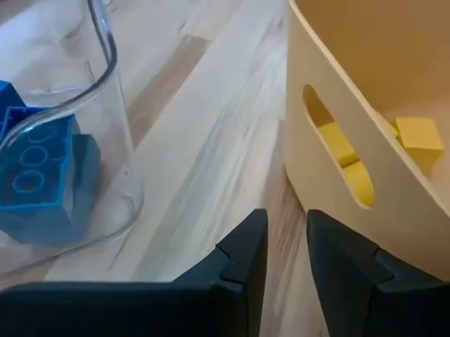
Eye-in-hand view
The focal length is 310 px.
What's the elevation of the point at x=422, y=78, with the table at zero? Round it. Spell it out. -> Three centimetres.
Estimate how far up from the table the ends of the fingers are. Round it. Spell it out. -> Seven centimetres.
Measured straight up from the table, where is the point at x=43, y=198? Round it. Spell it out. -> Three centimetres.
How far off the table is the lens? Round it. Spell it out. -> Seventeen centimetres.
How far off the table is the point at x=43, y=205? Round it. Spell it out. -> Three centimetres.
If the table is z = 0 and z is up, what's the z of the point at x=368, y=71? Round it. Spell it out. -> Five centimetres.
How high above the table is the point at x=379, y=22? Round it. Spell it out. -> Eight centimetres.
